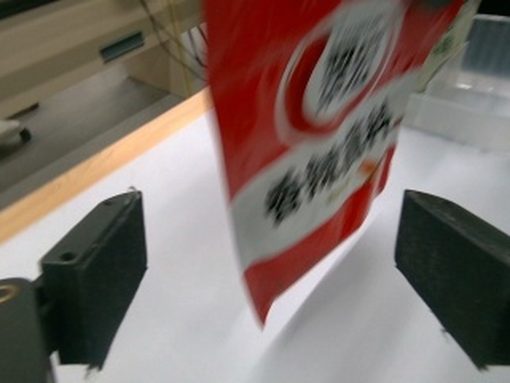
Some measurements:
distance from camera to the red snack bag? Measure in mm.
153 mm

